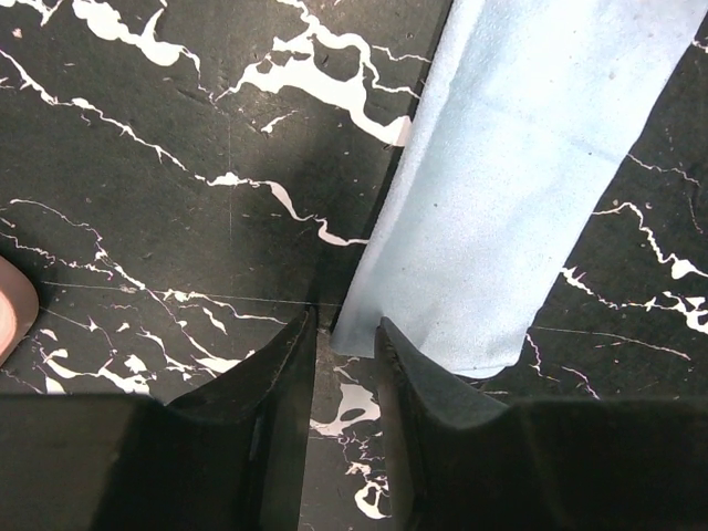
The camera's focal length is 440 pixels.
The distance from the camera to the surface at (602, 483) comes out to 1.2 inches.
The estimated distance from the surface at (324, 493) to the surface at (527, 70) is 6.9 inches.
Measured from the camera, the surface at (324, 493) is 7.2 inches away.
